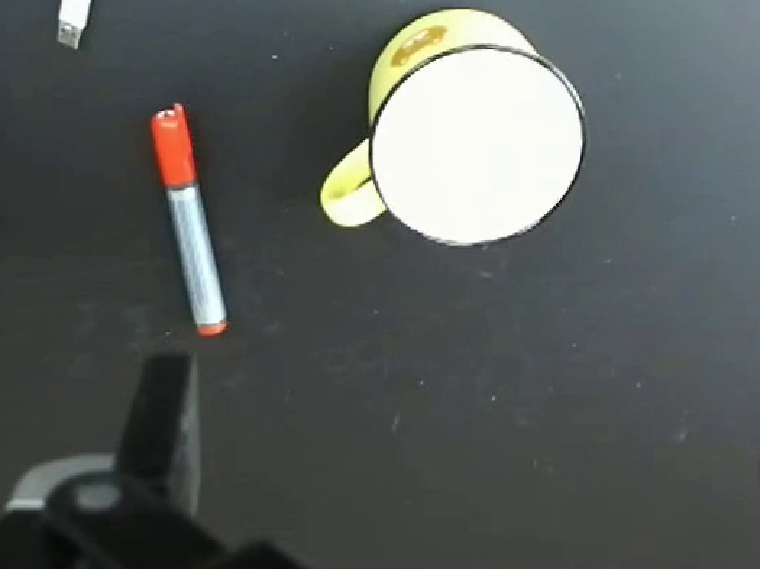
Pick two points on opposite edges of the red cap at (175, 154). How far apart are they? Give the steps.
Actual size: about 4.0 cm
Edge pixels: (165, 109), (182, 186)
Apparent size = sqrt((182 - 165)^2 + (186 - 109)^2) = 79 px
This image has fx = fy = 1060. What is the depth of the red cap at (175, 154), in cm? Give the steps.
Depth = focal length * actual size / apparent size = 1060 * 4.0 / 79 = 53.7 cm
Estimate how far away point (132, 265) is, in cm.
59.8
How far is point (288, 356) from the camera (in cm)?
62.8
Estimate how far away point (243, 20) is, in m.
0.532
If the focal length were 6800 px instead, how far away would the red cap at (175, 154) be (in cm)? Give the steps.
Depth = focal length * actual size / apparent size = 6800 * 4.0 / 79 = 344.3 cm
